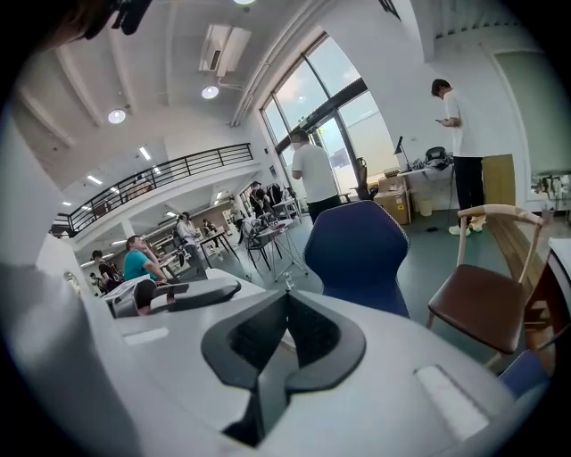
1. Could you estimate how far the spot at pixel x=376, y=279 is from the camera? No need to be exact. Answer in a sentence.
From where the picture was taken, the spot at pixel x=376, y=279 is about 0.5 m away.
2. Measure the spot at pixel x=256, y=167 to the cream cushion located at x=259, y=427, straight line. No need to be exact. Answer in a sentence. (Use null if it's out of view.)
null
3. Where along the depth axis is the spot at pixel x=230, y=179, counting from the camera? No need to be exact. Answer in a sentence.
Seen from the camera, the spot at pixel x=230, y=179 lies at a depth of 4.6 m.
